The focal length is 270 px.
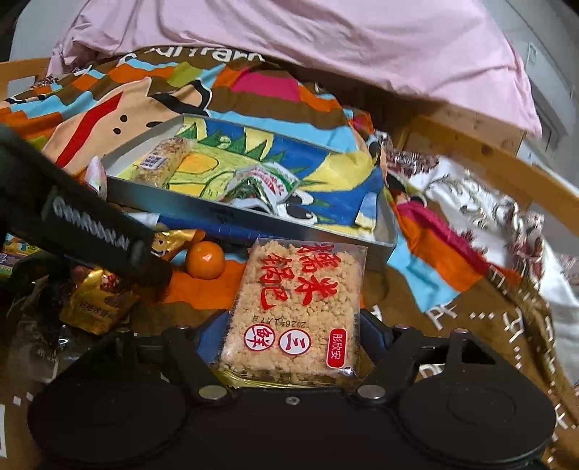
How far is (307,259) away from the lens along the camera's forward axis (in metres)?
0.153

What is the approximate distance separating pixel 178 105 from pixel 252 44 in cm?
28.9

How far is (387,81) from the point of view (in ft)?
1.845

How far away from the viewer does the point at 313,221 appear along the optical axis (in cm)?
30.4

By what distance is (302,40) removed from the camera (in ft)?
1.740

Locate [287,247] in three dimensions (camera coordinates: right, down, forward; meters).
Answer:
(-0.003, -0.001, 0.159)

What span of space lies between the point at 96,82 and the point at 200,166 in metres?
0.333

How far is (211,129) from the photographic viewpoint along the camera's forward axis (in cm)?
42.2

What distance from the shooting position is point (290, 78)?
1.791 feet

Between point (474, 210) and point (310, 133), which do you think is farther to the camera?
point (310, 133)

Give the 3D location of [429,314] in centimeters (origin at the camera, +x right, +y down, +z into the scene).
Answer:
(11.9, 5.7, 21.0)

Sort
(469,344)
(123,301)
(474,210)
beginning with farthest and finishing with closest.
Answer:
(474,210) > (123,301) > (469,344)

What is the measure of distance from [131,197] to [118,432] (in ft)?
0.854

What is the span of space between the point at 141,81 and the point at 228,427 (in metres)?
0.565

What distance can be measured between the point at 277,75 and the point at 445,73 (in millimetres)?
441

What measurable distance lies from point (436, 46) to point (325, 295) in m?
0.759

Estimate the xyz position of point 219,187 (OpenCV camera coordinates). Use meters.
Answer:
(-0.090, -0.075, 0.316)

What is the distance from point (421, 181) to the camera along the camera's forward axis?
44.5cm

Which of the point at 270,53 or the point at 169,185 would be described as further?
the point at 270,53

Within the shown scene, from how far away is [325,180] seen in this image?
40.2 centimetres

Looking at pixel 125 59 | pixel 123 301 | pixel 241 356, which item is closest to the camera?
pixel 241 356

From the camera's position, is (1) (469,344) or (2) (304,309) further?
(2) (304,309)

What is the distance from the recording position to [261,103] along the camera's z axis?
487 millimetres
